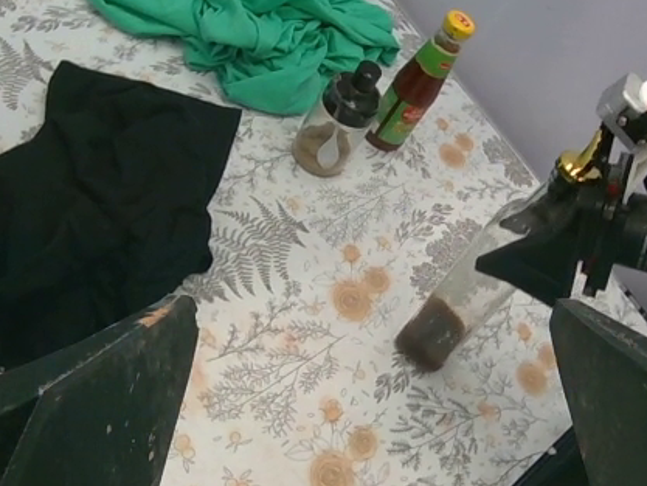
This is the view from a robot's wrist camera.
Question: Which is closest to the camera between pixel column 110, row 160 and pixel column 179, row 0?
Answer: pixel column 110, row 160

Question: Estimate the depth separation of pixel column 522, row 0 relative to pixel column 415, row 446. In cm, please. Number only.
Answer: 25.1

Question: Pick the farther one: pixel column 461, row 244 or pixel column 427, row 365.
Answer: pixel column 461, row 244

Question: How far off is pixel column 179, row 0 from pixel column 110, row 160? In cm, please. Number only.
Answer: 24.9

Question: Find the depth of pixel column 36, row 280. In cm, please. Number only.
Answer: 44.1

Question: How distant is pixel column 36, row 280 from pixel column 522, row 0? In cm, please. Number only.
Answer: 69.8

